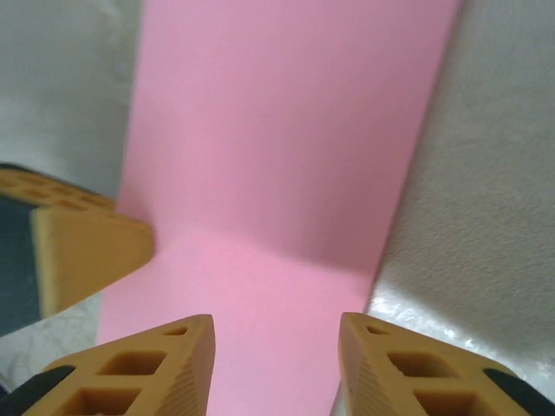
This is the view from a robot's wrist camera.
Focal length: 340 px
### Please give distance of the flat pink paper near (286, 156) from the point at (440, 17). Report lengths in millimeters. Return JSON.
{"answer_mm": 58}

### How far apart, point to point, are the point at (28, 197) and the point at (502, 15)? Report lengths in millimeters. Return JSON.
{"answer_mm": 145}

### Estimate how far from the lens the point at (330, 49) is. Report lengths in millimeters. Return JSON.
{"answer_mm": 101}

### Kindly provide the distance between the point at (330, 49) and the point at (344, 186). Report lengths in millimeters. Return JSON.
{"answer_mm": 41}

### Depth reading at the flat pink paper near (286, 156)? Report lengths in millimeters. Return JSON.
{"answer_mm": 117}

